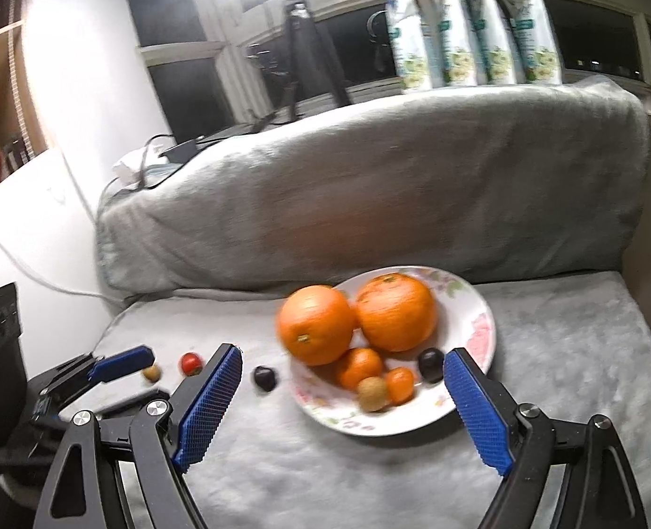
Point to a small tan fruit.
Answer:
(152, 372)

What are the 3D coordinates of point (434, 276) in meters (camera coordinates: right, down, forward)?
(0.107, 0.012, 0.272)

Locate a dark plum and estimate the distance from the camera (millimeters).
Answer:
[430,365], 202 millimeters

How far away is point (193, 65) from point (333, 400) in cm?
108.9

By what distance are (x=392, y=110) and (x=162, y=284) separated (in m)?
0.47

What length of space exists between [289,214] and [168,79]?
796 millimetres

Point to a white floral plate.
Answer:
[482,325]

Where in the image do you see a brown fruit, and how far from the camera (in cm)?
(373, 392), 18.8 cm

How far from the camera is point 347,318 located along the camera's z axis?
219mm

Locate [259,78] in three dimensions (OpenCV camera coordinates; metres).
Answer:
(-0.261, -0.714, 0.929)

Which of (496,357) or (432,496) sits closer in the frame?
(432,496)

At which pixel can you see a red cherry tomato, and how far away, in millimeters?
(191, 363), 294 millimeters

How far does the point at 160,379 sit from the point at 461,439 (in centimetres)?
34.9

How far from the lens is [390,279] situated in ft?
0.80

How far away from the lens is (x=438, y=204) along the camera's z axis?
24.5 centimetres

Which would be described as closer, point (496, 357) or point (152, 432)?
point (152, 432)

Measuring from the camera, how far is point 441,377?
0.668 ft

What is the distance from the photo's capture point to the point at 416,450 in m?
0.17

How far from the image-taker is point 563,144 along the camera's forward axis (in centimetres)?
16.9

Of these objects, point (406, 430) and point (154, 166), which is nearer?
point (406, 430)

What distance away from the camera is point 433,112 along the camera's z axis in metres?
0.20

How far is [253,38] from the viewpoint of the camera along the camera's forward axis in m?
0.80
